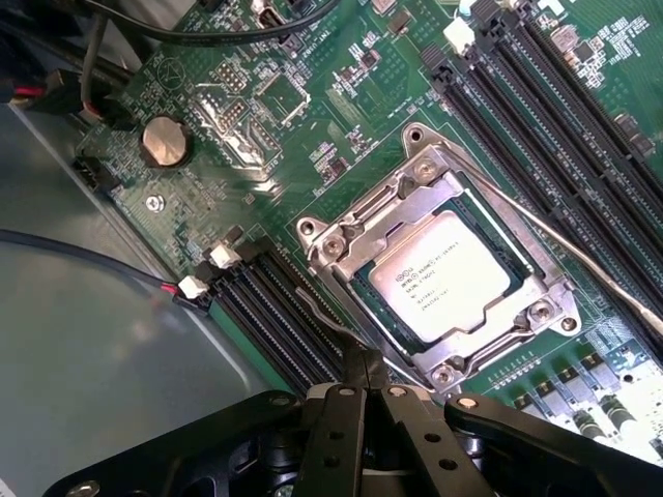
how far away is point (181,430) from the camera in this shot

8.9 centimetres.

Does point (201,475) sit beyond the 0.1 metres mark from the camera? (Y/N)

N.

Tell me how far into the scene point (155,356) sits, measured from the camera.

15.4 centimetres.

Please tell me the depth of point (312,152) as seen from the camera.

16.2 centimetres.

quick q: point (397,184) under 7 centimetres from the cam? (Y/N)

N.

